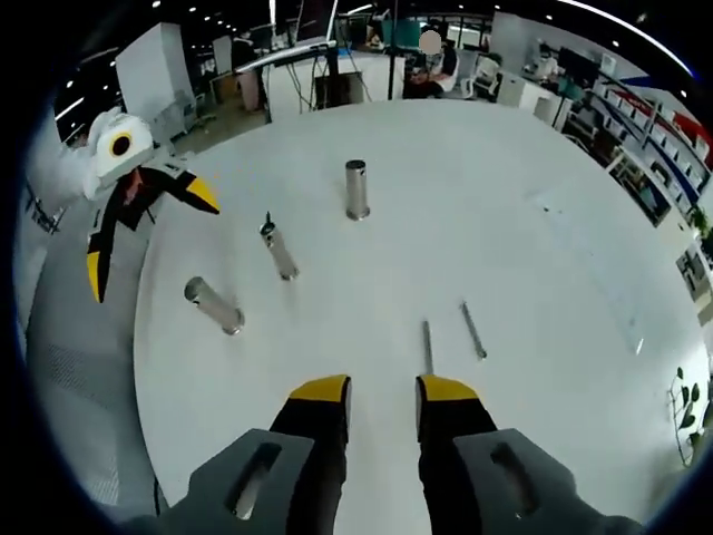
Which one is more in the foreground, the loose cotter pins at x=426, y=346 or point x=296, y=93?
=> The loose cotter pins at x=426, y=346 is closest.
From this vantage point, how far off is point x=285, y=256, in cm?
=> 19.0 cm, roughly.
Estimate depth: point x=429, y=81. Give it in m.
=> Depth: 1.586 m.
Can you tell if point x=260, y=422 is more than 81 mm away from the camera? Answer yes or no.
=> yes
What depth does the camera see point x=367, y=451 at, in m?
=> It's 0.134 m away.
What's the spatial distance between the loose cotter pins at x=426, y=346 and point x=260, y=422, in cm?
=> I get 14.6 cm.
